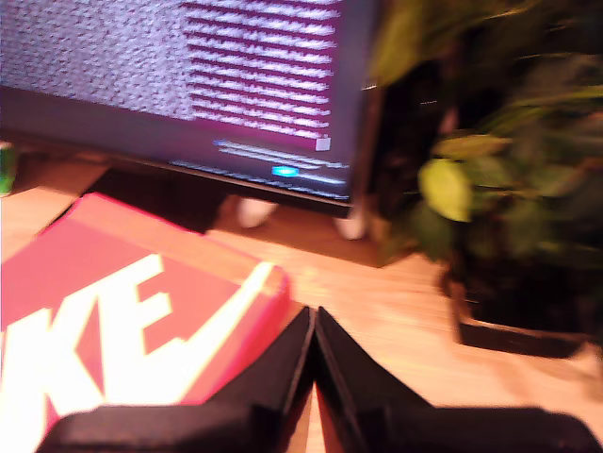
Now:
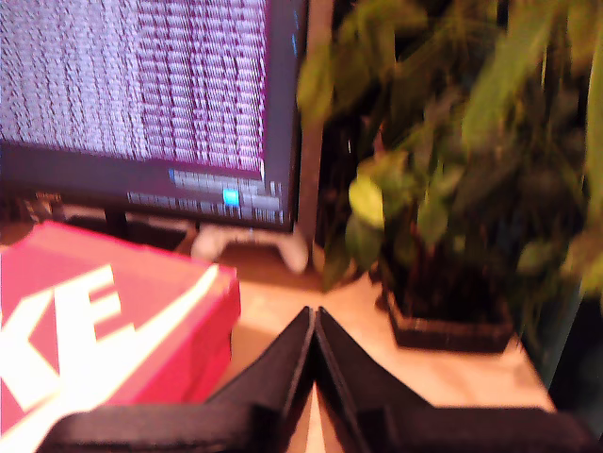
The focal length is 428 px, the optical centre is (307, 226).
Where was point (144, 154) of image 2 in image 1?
[189, 120]
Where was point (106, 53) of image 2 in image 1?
[143, 0]
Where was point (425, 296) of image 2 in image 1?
[492, 283]
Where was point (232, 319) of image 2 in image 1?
[283, 314]
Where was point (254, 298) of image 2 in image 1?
[304, 269]
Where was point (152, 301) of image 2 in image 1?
[201, 302]
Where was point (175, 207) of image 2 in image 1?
[223, 178]
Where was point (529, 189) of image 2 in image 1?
out of view
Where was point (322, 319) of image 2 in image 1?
on the gripper
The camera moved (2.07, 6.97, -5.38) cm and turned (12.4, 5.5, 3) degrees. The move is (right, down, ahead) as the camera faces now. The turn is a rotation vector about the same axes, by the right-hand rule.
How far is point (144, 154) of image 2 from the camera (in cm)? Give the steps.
Match in image 1: (189, 120)
Lens distortion: small
With the camera's turn undone = (189, 120) rotated by (-12.4, -5.5, -3) degrees = (144, 220)
Parallax in y = 220 − 154 = 66 px
Pixels from centre = 220 − 226 = -6 px
Depth = (focal length × move down − pixels from centre × move ahead) ÷ parallax = (428 × 6.97 − (-6) × (-5.38)) ÷ 66 = (2983.16 − 32.28) ÷ 66 = 2950.88 ÷ 66 = 44.7 cm
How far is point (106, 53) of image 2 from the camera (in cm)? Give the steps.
Match in image 1: (143, 0)
Lens distortion: small
With the camera's turn undone = (143, 0) rotated by (-12.4, -5.5, -3) degrees = (101, 110)
Parallax in y = 110 − 53 = 57 px
Pixels from centre = 110 − 226 = -116 px
Depth = (focal length × move down − pixels from centre × move ahead) ÷ parallax = (428 × 6.97 − (-116) × (-5.38)) ÷ 57 = (2983.16 − 624.08) ÷ 57 = 2359.08 ÷ 57 = 41.4 cm
